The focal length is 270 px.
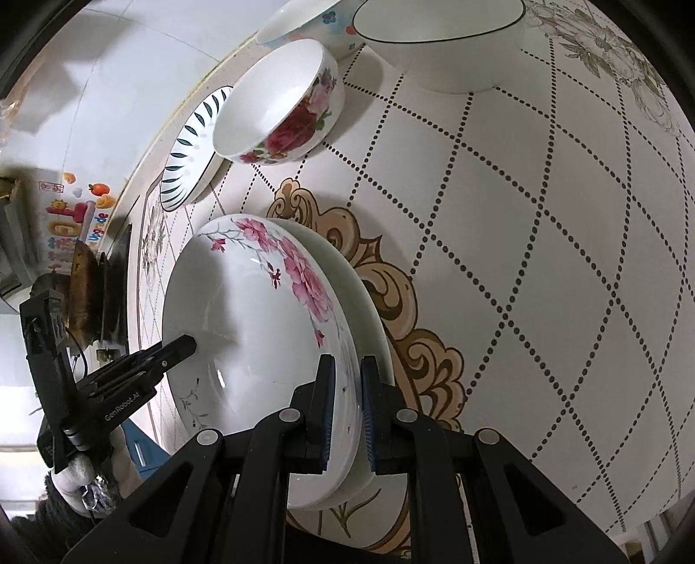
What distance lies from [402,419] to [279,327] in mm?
120

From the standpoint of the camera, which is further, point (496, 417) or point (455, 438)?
point (496, 417)

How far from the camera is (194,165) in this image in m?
0.30

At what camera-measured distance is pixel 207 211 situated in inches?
10.59

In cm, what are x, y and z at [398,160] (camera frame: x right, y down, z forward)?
(3.4, -8.6, 15.5)

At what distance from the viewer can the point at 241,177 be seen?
0.24 metres

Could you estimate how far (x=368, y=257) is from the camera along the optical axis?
0.536ft

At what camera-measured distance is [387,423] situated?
74mm

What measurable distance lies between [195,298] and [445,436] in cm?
20.6

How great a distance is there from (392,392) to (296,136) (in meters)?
0.15

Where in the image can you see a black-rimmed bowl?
(443,44)

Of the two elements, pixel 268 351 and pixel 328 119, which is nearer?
pixel 328 119

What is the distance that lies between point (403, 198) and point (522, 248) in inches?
2.99

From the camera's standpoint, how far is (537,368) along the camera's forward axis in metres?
0.11

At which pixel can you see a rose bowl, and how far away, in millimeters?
(278, 104), 205 millimeters

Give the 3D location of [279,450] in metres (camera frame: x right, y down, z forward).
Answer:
(-0.017, 0.041, 0.061)

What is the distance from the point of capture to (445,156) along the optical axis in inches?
5.49

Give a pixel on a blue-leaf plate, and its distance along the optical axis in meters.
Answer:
(191, 156), 0.314 meters

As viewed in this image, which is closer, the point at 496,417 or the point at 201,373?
the point at 496,417

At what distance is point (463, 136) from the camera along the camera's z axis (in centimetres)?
13.3
